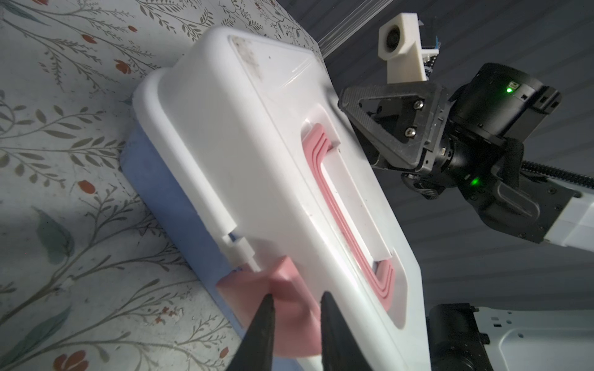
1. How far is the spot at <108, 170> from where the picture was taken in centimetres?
The spot at <108, 170> sits about 14.7 centimetres away.
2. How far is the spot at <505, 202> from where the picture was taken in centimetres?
The spot at <505, 202> sits about 20.2 centimetres away.
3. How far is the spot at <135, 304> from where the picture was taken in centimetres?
The spot at <135, 304> sits about 13.6 centimetres away.
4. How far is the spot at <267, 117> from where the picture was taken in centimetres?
The spot at <267, 117> sits about 9.4 centimetres away.
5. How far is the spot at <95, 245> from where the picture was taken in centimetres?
The spot at <95, 245> sits about 13.0 centimetres away.
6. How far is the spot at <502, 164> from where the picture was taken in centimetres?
The spot at <502, 164> sits about 20.6 centimetres away.
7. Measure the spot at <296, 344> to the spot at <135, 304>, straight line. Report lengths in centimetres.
Straight line: 10.9 centimetres.
